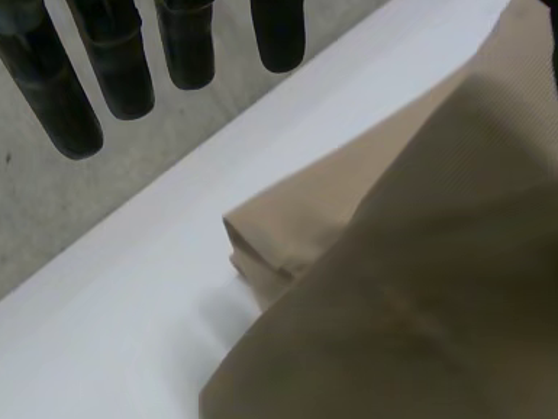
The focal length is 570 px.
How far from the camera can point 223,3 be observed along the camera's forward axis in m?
0.60

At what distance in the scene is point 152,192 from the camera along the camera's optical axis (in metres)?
0.55

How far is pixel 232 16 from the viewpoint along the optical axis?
1.987 ft

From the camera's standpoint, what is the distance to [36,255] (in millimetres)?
557

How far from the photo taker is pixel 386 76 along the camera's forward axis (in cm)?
43.4

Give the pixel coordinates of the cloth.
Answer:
(451, 395)

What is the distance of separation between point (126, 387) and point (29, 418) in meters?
0.07

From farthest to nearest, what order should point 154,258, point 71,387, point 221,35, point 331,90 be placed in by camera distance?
point 221,35, point 331,90, point 154,258, point 71,387

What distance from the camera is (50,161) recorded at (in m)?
0.55

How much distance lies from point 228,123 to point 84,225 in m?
0.18

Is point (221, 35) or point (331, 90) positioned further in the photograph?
point (221, 35)

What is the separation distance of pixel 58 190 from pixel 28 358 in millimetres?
234

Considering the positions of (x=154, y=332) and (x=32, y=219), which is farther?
(x=32, y=219)

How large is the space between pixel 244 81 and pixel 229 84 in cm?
1.7

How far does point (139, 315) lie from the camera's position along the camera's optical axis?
12.69 inches

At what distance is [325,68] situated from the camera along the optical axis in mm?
568

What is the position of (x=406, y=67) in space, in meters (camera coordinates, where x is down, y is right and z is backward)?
(-0.102, 0.092, -0.420)

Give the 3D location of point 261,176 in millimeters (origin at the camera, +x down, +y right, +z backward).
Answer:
(-23, -12, -404)
